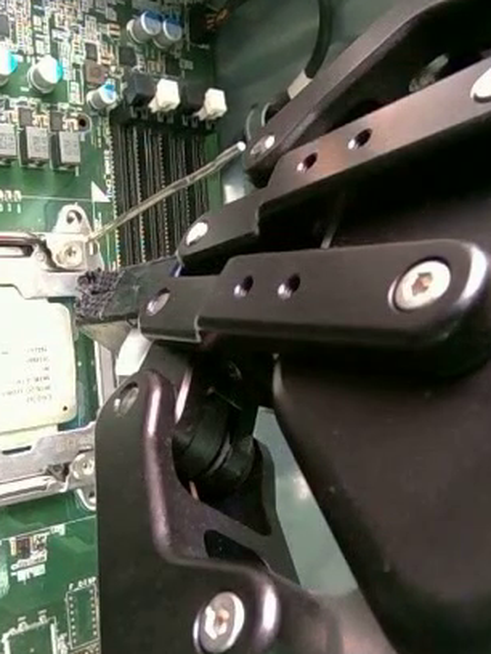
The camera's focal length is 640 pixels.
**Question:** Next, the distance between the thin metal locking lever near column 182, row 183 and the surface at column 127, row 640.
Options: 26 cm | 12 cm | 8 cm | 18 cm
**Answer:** 18 cm

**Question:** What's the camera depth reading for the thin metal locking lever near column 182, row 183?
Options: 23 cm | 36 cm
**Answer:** 23 cm

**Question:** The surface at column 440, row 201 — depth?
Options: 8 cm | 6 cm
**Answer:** 8 cm

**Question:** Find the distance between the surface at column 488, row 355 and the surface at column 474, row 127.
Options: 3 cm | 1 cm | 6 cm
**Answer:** 3 cm

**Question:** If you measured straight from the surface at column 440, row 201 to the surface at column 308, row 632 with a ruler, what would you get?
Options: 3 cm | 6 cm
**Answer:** 6 cm

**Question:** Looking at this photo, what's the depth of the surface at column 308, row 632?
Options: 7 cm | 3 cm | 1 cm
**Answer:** 7 cm

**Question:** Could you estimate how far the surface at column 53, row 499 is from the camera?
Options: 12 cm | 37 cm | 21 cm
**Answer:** 21 cm

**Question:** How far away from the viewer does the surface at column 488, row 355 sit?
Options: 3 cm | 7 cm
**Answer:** 7 cm

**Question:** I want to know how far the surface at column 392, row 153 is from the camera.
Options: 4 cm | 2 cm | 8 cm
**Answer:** 8 cm

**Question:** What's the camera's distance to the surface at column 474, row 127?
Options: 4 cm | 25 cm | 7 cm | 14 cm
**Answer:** 7 cm

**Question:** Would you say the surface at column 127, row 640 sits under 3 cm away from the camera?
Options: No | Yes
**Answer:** No

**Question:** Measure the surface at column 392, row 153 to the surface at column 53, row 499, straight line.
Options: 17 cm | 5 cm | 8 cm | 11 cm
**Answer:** 17 cm

